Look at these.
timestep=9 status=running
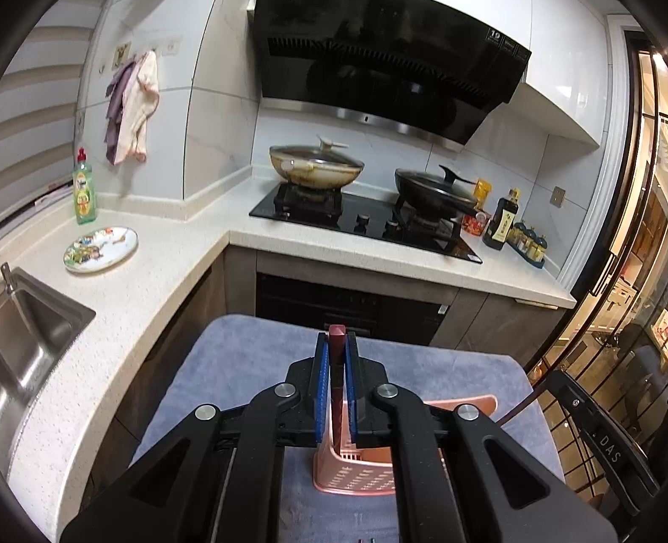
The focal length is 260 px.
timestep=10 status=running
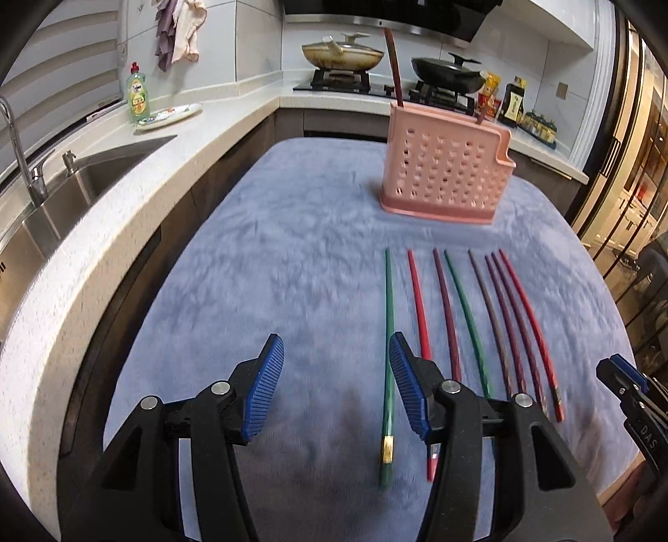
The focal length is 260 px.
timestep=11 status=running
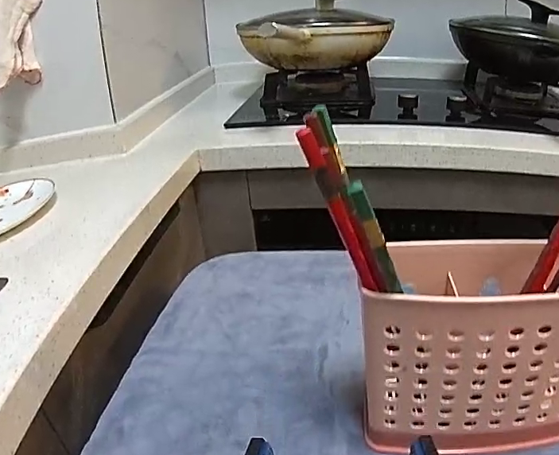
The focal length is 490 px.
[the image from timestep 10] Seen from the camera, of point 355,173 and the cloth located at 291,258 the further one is point 355,173.
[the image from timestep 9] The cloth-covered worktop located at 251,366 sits 15in from the camera.
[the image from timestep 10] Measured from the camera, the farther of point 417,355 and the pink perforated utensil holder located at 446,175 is the pink perforated utensil holder located at 446,175.
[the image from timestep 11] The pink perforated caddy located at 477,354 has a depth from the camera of 11in.
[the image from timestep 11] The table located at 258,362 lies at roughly 17in from the camera.
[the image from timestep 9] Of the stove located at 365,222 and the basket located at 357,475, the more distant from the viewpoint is the stove.
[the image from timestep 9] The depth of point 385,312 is 30in.
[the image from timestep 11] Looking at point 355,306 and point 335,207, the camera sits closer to point 335,207.
